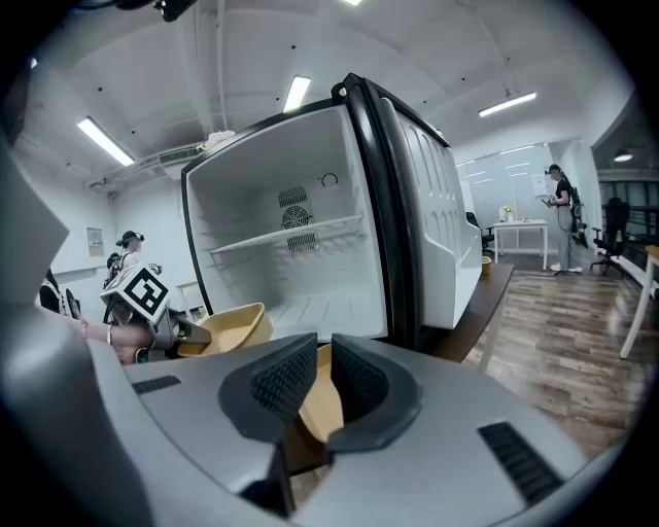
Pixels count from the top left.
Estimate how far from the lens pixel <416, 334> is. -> 21.1 cm
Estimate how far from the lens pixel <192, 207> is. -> 28.5 cm
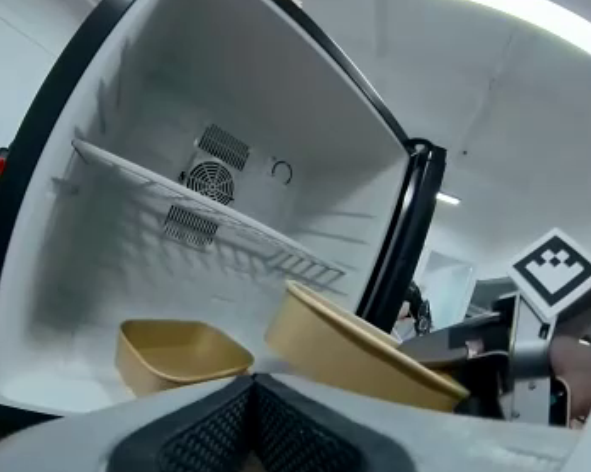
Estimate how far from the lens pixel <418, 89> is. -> 306.2 cm
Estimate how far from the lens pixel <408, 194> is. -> 37.6 cm
